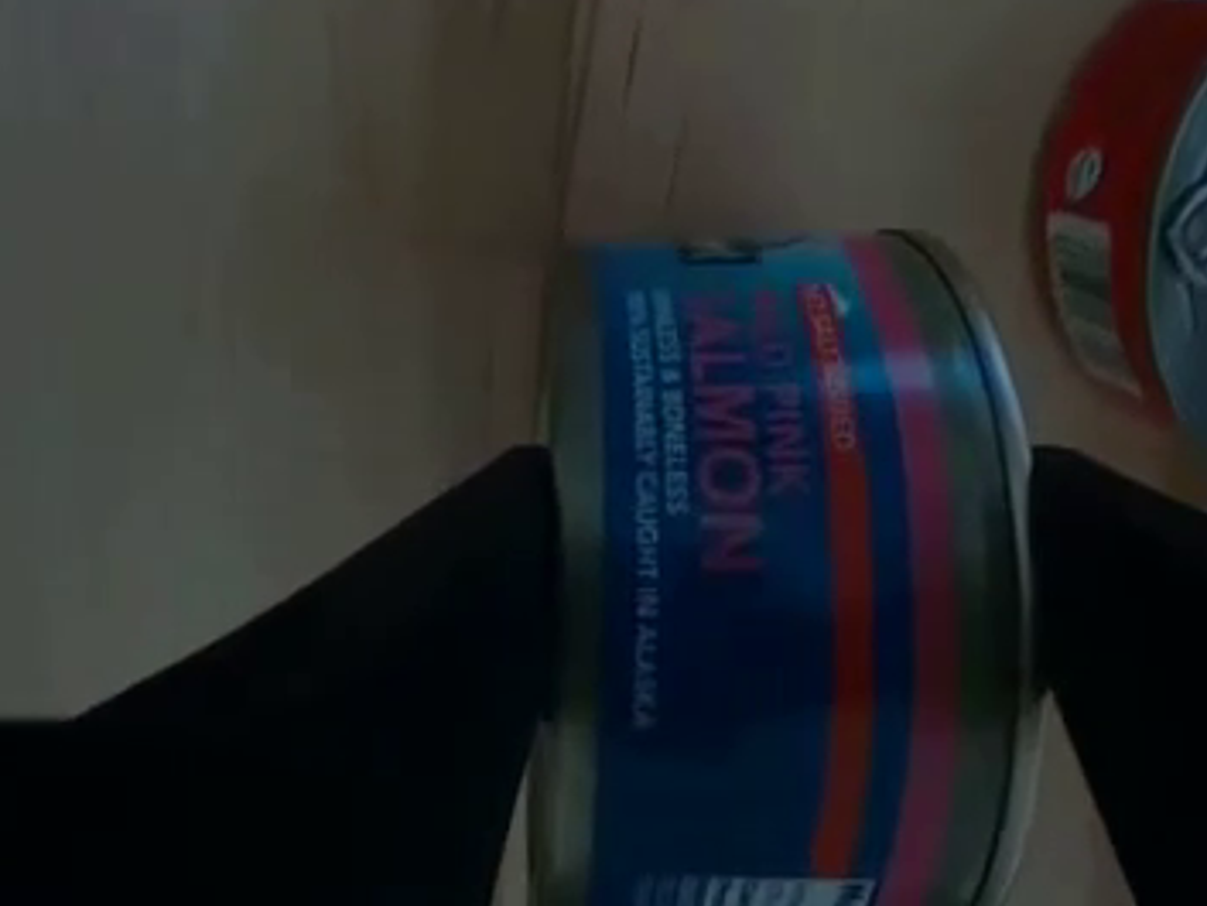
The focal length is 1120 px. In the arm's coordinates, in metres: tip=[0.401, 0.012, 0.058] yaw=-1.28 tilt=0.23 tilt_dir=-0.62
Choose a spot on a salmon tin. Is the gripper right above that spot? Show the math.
Salmon tin: at (777, 541)
Where the gripper would land: (794, 496)
Gap right in the picture ≈ -0.005 m
Gap up in the picture ≈ 0.001 m
Picture right, in the arm's axes = (cos(yaw), sin(yaw)) = (cos(-1.28), sin(-1.28)) = (0.287, -0.958)
Picture up, in the arm's axes = (-sin(yaw), cos(yaw)) = (0.958, 0.287)
Move = gap right × picture right + gap up × picture up = -0.005 × (0.287, -0.958) + 0.001 × (0.958, 0.287) = (0.000, 0.005) m
New position = tip + move = (0.401, 0.012) + (0.000, 0.005) = (0.401, 0.017) m
Length of the move = √(0.000² + 0.005²) = 0.005 m
Lined up (within 0.02 m)? 0.005 < 0.02, so yes
